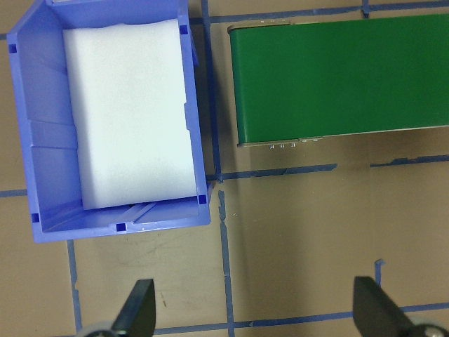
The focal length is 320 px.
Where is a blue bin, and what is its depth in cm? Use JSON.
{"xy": [59, 217], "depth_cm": 41.0}
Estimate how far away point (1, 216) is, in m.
0.51
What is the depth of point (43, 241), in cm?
37.2
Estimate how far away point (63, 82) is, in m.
0.45
